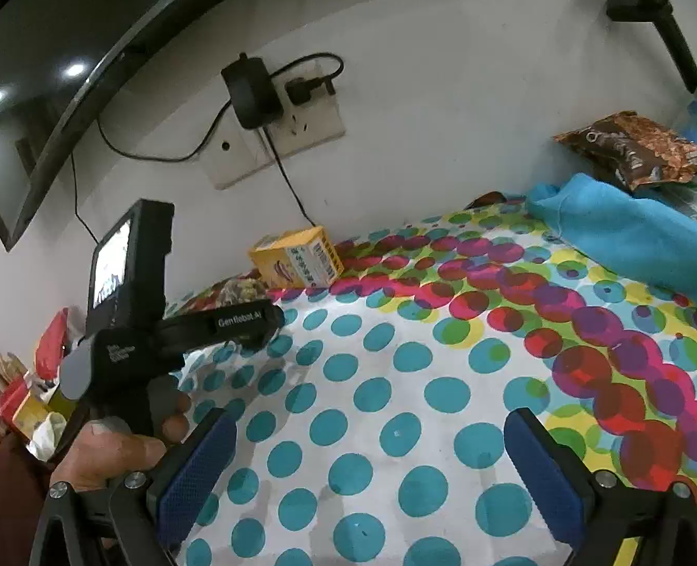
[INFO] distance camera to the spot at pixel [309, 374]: 0.214 metres.
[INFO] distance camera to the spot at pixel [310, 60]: 0.262 metres.
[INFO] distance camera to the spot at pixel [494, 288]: 0.209 metres.
